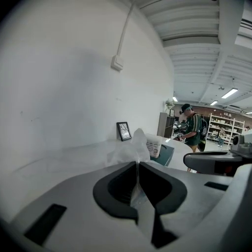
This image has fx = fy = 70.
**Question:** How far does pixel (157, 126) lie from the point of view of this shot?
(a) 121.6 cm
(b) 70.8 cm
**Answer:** a

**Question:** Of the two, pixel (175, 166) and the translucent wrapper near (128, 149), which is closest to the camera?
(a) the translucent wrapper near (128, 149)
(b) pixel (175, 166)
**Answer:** a

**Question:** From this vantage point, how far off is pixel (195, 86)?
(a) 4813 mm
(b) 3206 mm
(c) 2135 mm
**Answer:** c

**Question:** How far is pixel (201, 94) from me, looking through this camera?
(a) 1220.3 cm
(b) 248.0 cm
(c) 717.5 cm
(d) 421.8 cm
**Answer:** b

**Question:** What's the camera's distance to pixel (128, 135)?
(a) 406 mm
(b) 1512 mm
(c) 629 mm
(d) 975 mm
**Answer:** c

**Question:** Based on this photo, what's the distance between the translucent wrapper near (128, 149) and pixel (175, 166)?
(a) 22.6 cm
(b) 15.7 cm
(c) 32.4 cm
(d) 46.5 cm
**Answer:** c

